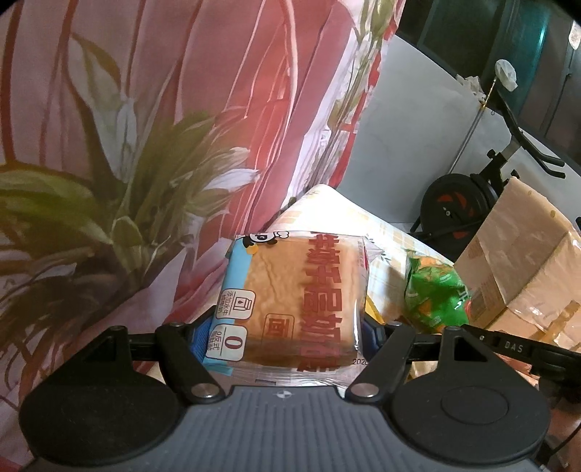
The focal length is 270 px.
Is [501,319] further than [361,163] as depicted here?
No

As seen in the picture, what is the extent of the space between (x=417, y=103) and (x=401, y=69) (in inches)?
8.54

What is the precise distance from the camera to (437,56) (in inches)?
39.15

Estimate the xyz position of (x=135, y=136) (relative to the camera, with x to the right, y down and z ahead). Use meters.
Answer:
(-0.074, -0.055, 0.113)

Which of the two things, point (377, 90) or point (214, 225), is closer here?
point (214, 225)

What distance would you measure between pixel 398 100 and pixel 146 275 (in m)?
1.21

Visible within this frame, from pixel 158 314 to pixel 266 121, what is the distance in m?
0.21

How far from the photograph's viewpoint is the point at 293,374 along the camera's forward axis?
103 mm

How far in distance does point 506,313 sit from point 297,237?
1.021 ft

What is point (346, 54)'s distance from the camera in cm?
32.0

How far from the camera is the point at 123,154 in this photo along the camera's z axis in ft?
0.37

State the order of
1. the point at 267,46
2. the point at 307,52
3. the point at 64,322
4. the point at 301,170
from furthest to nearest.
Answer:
1. the point at 301,170
2. the point at 307,52
3. the point at 267,46
4. the point at 64,322

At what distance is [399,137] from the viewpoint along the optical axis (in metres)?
1.14

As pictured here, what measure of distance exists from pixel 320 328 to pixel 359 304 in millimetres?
23

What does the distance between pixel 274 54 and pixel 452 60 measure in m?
1.56

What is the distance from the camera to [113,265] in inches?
5.55

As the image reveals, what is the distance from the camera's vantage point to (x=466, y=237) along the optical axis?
3.956ft

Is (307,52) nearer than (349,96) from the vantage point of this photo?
Yes

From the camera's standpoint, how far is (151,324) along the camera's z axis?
8.65 inches

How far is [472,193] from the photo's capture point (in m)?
1.14

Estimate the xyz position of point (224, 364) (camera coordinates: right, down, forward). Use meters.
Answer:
(-0.025, 0.050, 0.104)

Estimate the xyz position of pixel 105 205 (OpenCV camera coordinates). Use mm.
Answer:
(-91, -21, 116)

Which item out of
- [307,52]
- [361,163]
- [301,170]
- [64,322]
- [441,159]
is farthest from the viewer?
[441,159]
